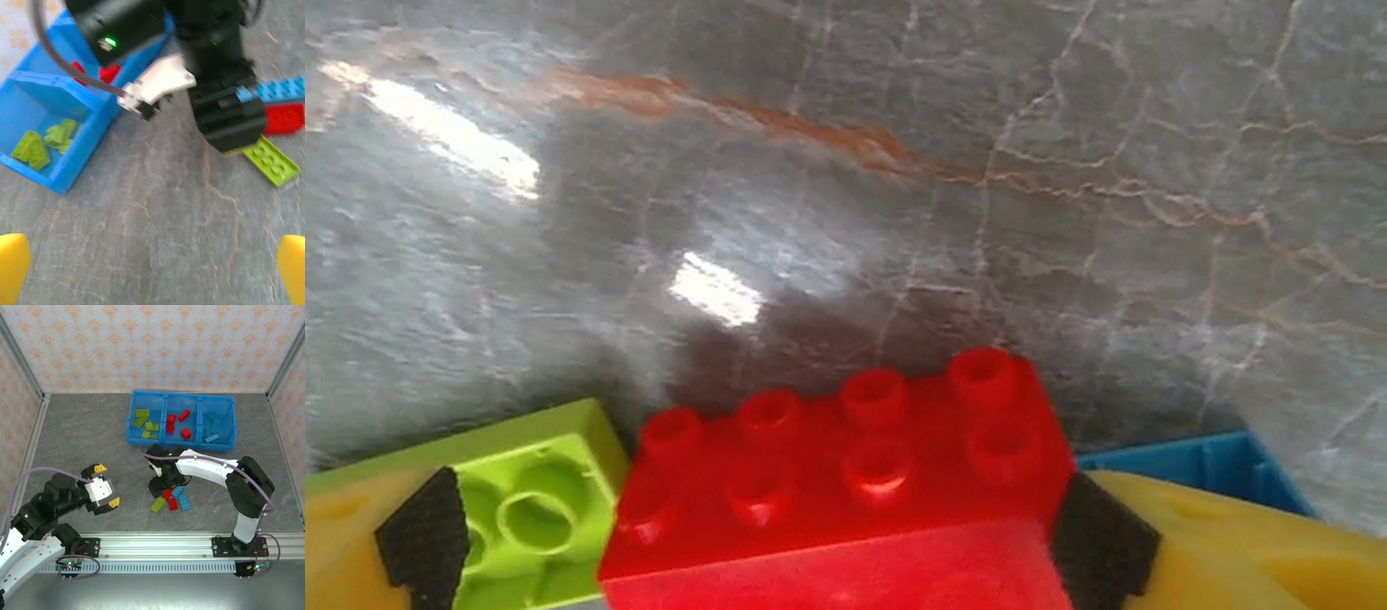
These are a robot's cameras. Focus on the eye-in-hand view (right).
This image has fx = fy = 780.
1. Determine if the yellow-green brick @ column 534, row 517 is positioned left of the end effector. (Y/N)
Y
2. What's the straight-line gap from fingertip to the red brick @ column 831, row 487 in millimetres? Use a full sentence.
The gap from the gripper tips to the red brick @ column 831, row 487 is around 13 mm.
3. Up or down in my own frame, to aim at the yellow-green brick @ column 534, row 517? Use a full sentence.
Going by the hand-eye camera, the hand must shift toward the yellow-green brick @ column 534, row 517 down.
